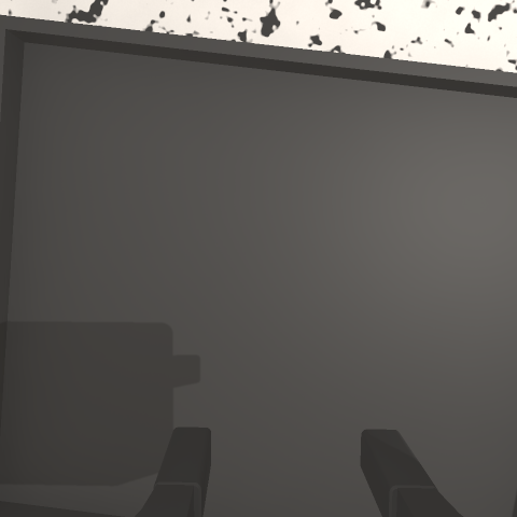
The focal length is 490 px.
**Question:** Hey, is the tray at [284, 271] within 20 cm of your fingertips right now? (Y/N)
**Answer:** Y

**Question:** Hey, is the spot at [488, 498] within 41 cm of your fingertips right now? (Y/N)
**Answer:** Y

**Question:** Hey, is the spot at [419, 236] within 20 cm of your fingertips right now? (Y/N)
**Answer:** Y

